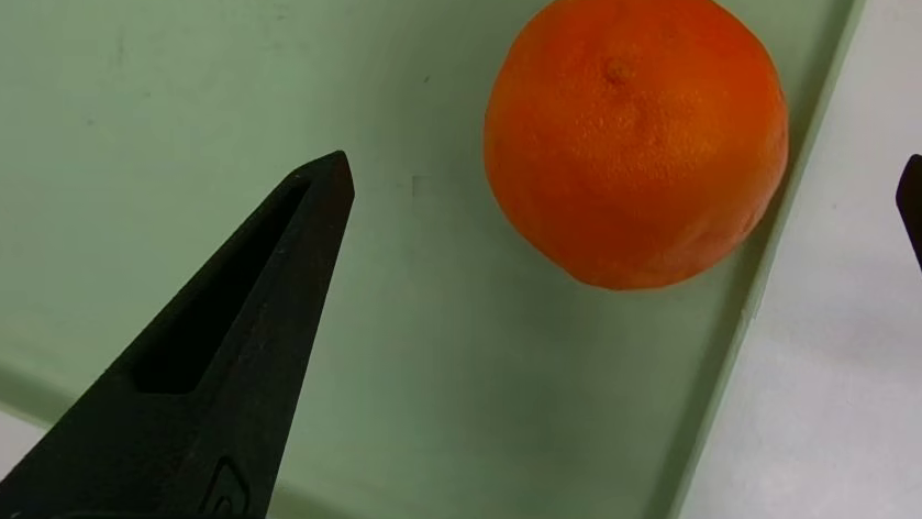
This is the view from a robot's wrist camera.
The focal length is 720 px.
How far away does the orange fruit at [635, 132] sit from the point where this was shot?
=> 5.7 in
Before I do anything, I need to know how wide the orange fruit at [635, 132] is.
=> 2.8 in
